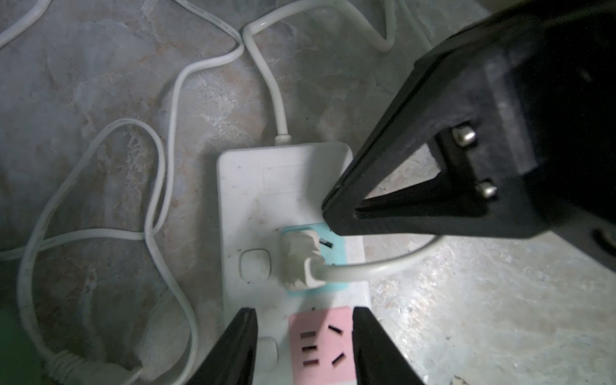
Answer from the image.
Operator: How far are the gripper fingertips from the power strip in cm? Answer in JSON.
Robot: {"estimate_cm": 6.4}
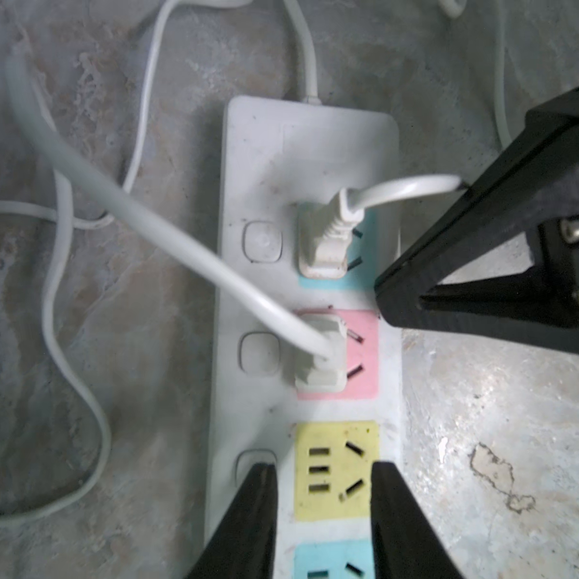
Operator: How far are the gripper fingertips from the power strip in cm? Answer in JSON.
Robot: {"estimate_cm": 11.6}
